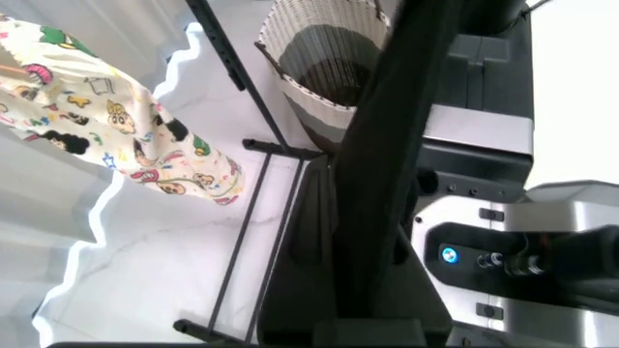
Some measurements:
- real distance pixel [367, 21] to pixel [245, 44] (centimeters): 85.5
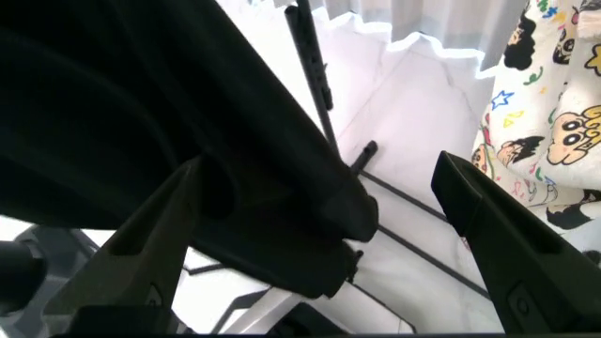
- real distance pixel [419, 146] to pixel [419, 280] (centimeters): 49.0
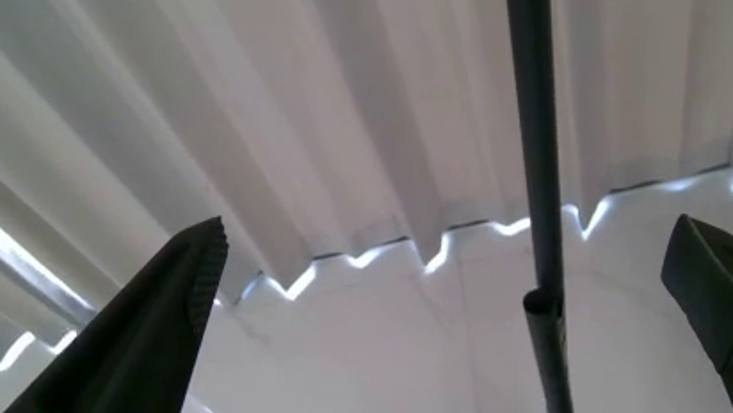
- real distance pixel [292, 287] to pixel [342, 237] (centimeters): 19.5
